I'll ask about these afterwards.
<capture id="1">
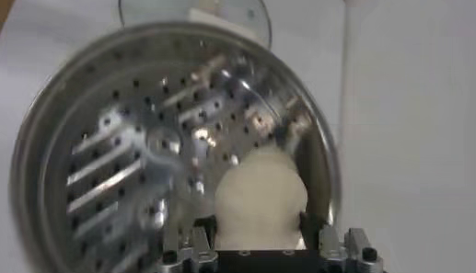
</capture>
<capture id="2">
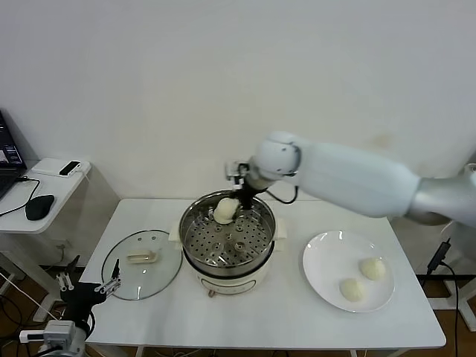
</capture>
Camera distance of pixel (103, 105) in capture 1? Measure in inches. 12.8 in
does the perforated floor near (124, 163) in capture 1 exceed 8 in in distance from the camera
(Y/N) Y
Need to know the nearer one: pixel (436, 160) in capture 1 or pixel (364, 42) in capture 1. pixel (436, 160) in capture 1
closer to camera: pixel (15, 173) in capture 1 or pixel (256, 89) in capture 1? pixel (15, 173) in capture 1
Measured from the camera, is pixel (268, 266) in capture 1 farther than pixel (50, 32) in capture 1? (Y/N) N
